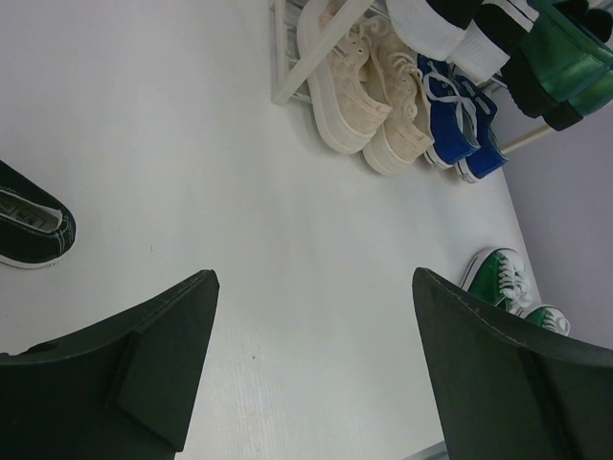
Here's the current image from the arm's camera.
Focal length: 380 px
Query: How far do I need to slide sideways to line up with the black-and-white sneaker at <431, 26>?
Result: 111 mm right
